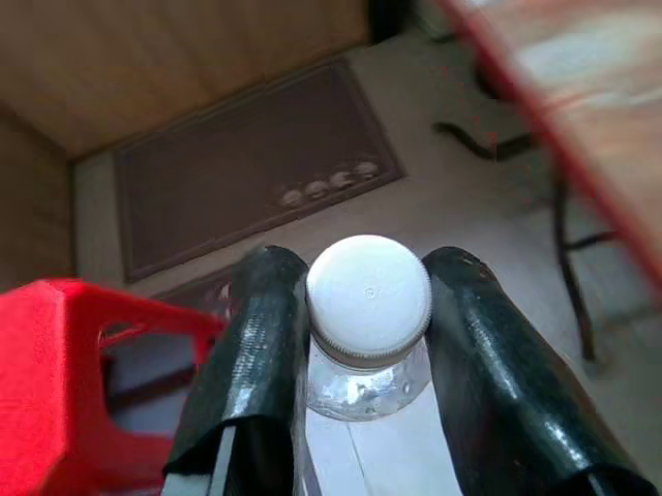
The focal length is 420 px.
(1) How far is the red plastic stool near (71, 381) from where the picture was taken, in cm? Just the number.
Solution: 53.1
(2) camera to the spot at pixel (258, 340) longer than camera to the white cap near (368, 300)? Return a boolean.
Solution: False
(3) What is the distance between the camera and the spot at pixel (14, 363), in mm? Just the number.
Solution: 549
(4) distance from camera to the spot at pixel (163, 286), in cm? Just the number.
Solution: 101.0
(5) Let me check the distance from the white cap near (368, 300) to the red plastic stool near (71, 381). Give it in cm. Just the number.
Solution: 58.6
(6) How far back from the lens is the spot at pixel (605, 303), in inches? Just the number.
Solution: 32.3
